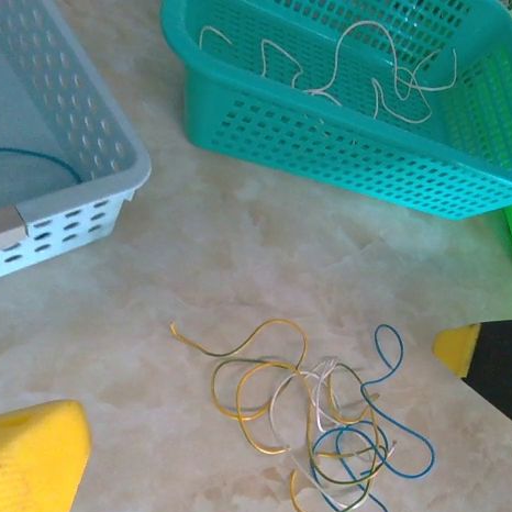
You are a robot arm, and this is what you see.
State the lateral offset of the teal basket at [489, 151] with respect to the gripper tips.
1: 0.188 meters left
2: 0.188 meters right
2
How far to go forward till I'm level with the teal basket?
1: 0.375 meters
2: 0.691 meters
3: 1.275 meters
1
